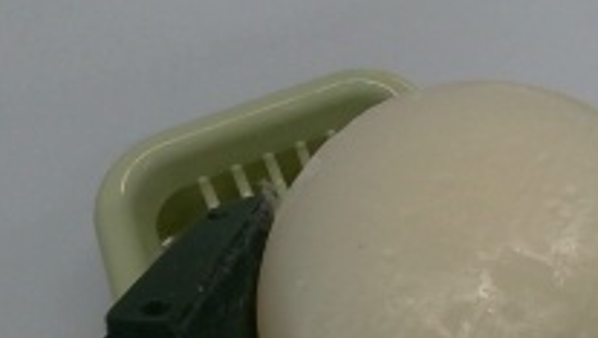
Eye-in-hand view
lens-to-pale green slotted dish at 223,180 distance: 16.8 centimetres
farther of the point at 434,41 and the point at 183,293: the point at 434,41
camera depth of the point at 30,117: 20.8 centimetres
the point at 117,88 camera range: 21.1 centimetres
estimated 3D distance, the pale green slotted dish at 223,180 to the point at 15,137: 7.5 centimetres
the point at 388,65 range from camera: 20.5 centimetres
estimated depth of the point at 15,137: 20.5 centimetres
